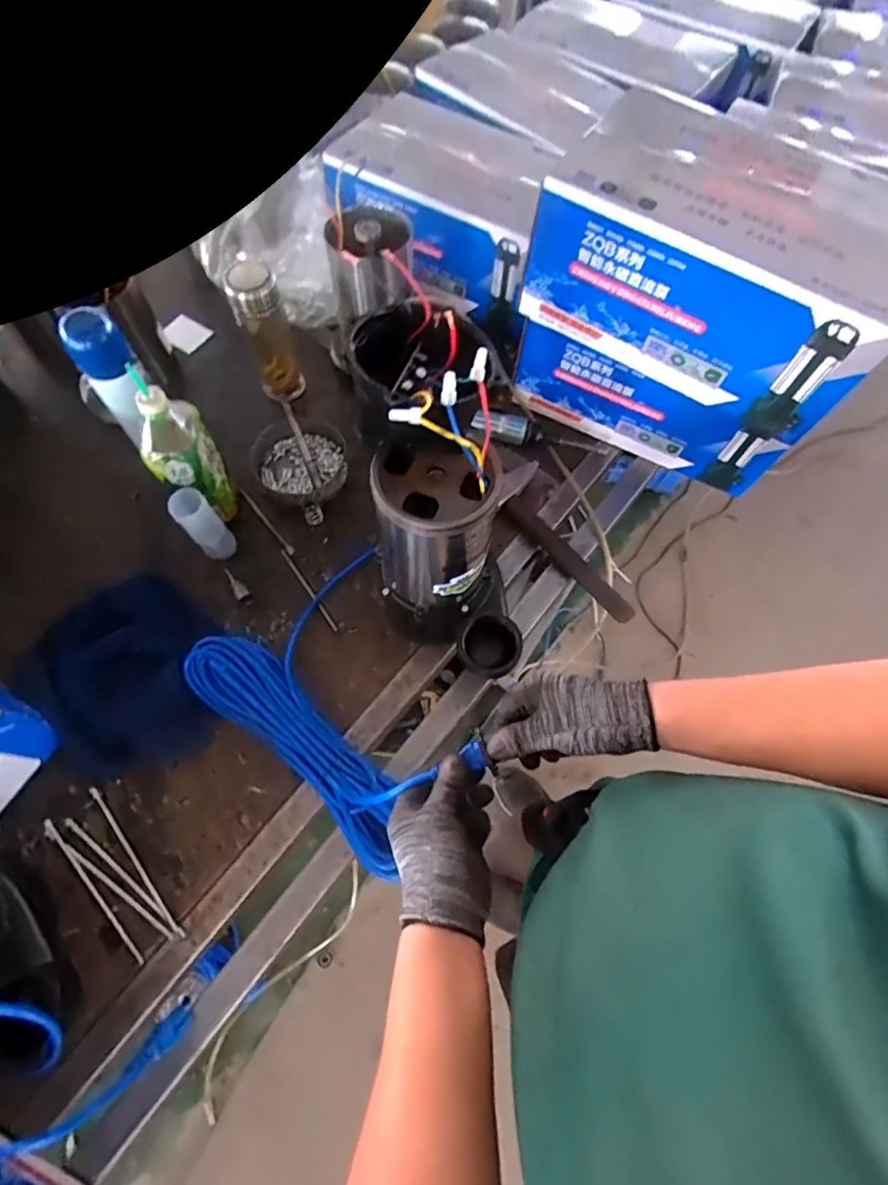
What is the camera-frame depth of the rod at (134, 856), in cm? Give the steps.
Edges: (91, 787), (179, 937)
Real size across the line of sight ~ 19.6 cm
Size in the image = sqrt((179 - 91)**2 + (937 - 787)**2) = 174 px
Focal length ~ 540 px
Distance from the camera = focal length * real size / size in the image = 540 * 19.6 / 174 = 60.8 cm
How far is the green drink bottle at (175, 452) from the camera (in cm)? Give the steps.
Edges: (137, 363), (210, 505)
Real size across the line of sight ~ 20.6 cm
Size in the image = sqrt((210 - 137)**2 + (505 - 363)**2) = 160 px
Distance from the camera = focal length * real size / size in the image = 540 * 20.6 / 160 = 69.5 cm
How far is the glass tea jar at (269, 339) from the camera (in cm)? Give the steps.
Edges: (239, 260), (294, 400)
Real size across the line of sight ~ 22.4 cm
Size in the image = sqrt((294 - 239)**2 + (400 - 260)**2) = 150 px
Distance from the camera = focal length * real size / size in the image = 540 * 22.4 / 150 = 80.6 cm
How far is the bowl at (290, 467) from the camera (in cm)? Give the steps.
Edges: (252, 465), (348, 465)
Real size across the line of sight ~ 14.6 cm
Size in the image = 348 - 252 = 96 px
Distance from the camera = focal length * real size / size in the image = 540 * 14.6 / 96 = 82.1 cm
